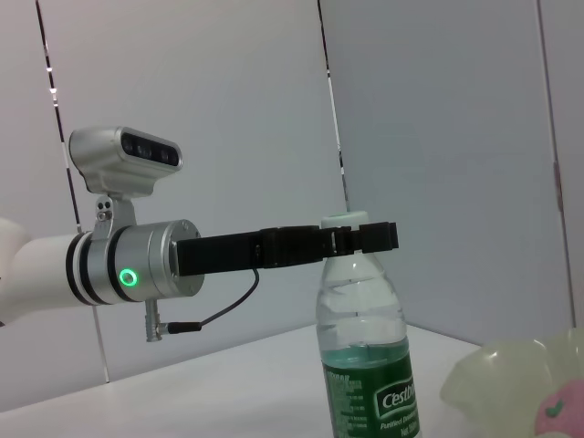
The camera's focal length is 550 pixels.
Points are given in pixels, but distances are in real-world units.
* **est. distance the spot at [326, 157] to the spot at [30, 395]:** 537 mm
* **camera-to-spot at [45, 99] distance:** 718 mm
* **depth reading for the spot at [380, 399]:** 348 mm
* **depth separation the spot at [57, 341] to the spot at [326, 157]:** 147 mm
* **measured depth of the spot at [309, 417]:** 549 mm
